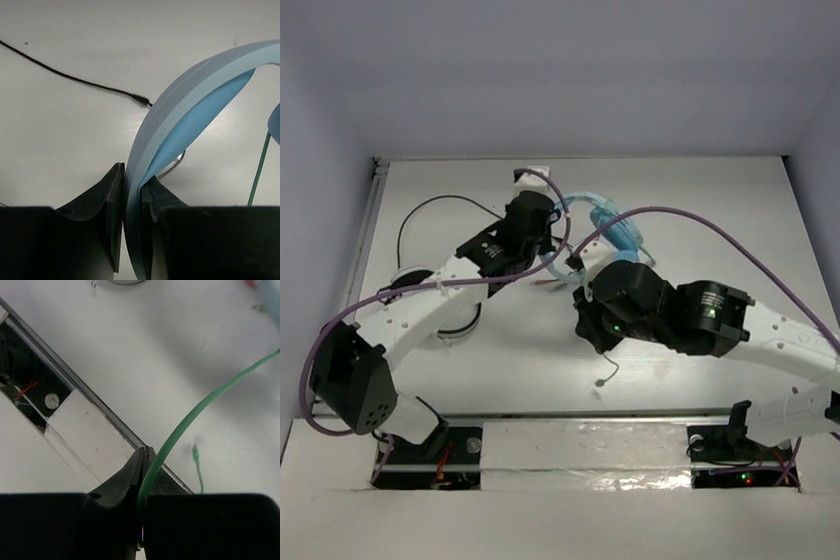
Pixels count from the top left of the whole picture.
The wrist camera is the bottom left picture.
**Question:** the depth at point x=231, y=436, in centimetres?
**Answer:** 36

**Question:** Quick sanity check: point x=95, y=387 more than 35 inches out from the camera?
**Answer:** no

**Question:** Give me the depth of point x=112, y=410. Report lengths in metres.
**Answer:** 0.41

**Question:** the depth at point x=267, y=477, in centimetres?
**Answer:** 35

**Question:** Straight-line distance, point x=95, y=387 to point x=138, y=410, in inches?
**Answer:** 4

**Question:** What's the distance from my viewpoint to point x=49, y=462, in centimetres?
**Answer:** 46

